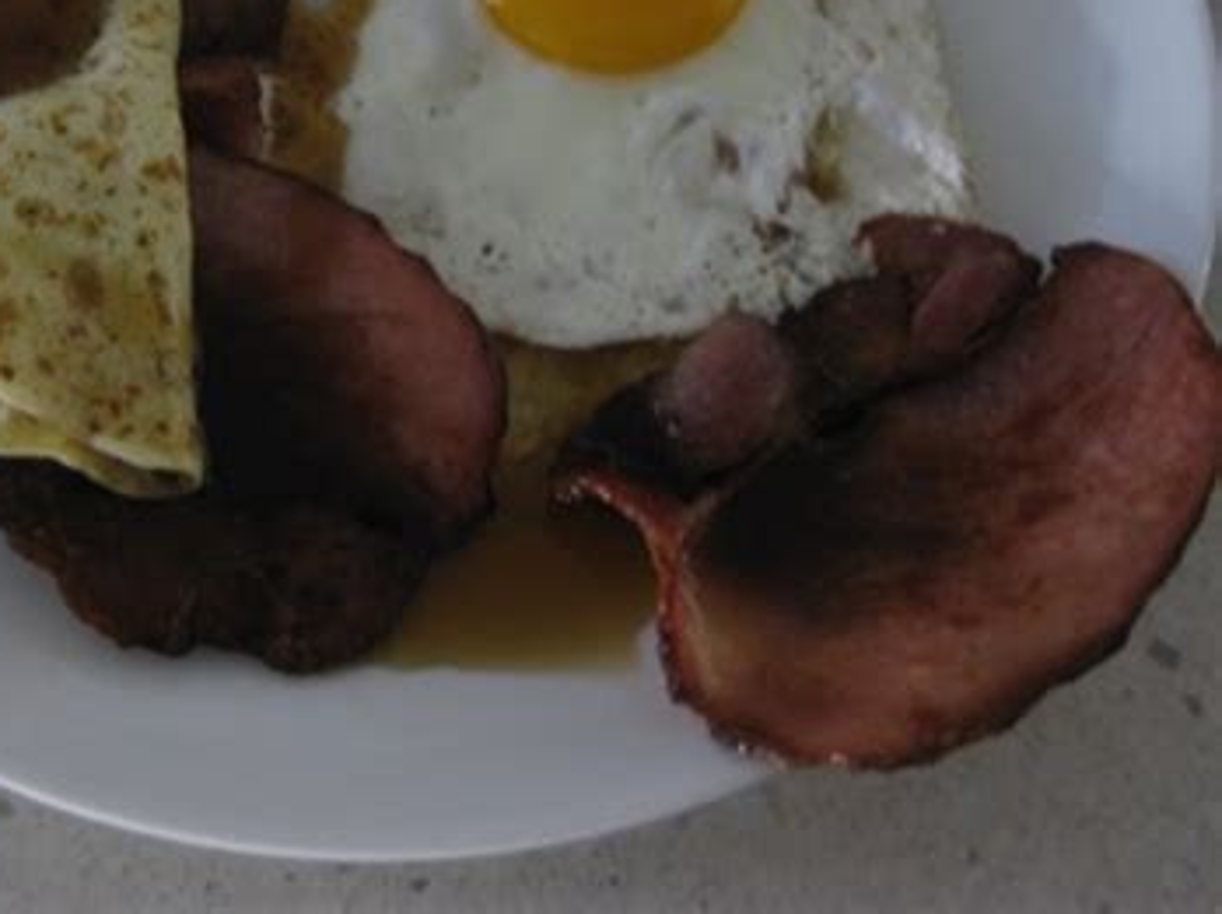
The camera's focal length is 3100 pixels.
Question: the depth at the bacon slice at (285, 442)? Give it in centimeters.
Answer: About 45.0 centimeters.

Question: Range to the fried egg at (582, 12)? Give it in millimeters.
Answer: About 473 millimeters.

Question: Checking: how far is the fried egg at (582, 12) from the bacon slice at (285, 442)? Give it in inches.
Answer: About 3.2 inches.

